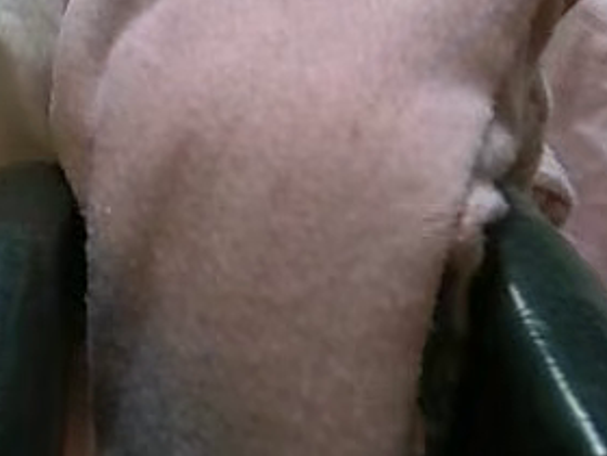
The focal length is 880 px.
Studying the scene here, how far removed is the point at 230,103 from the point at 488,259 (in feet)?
0.078

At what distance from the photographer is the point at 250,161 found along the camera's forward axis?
6.8 cm

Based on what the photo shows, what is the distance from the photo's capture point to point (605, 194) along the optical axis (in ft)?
0.819

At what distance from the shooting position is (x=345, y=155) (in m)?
0.066

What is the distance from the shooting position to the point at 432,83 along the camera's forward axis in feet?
0.224

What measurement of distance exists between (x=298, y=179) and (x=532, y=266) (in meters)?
0.019

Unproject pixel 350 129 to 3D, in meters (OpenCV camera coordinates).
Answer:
(0.003, -0.008, 0.067)

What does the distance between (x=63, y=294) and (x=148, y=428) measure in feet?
0.042

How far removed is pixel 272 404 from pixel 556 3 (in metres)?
0.041

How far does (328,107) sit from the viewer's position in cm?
6.8

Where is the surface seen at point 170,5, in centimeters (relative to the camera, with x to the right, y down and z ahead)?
(-1.2, -2.0, 7.7)

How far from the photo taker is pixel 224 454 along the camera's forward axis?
0.218ft

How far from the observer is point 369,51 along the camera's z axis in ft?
0.230

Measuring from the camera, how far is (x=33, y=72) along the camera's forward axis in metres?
0.087

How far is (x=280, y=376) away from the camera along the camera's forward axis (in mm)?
65

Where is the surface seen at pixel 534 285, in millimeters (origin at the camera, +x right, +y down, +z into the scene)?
(17, 4, 65)
